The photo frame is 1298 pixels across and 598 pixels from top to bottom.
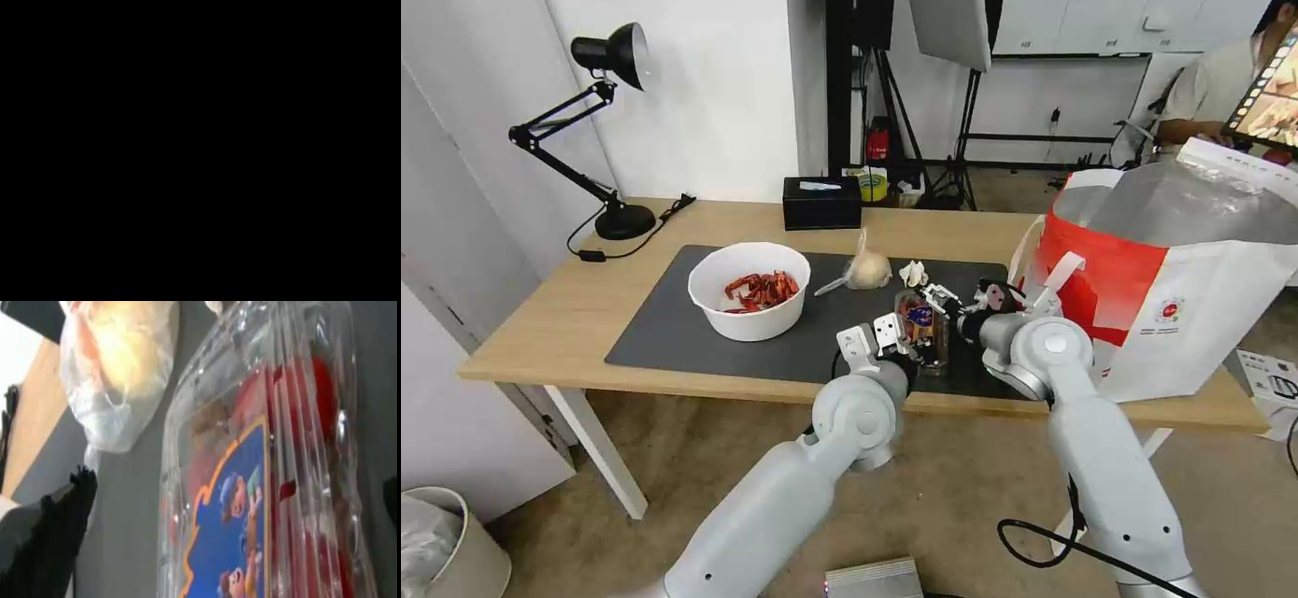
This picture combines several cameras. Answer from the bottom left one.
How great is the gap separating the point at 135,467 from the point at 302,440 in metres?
0.174

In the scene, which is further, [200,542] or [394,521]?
[200,542]

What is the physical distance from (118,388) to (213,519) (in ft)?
0.445

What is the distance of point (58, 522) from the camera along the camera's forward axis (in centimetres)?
10.2

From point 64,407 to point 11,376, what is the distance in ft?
1.277

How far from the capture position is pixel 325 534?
0.121m

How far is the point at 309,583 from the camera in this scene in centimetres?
11.7

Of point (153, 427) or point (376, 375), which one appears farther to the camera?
point (153, 427)

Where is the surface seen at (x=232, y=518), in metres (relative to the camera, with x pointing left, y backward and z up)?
(-0.014, -0.141, -0.022)

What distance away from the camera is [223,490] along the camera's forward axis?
0.151 meters

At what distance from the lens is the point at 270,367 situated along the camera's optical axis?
0.153m

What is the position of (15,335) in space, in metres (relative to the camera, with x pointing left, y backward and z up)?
(0.374, -0.723, 0.174)

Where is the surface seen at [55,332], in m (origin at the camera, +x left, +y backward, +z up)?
(0.211, -0.523, 0.129)

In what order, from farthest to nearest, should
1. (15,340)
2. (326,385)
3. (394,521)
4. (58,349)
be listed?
1. (15,340)
2. (58,349)
3. (326,385)
4. (394,521)

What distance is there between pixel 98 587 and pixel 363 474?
0.738 feet

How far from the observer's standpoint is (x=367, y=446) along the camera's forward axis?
140 mm

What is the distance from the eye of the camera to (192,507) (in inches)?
6.57

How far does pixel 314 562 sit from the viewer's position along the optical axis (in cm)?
11.9

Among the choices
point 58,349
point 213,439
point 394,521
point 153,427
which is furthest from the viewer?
point 58,349

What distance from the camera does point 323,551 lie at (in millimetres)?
120

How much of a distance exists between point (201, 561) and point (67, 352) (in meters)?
0.177

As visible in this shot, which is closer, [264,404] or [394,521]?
[394,521]

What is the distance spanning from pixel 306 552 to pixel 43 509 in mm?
86
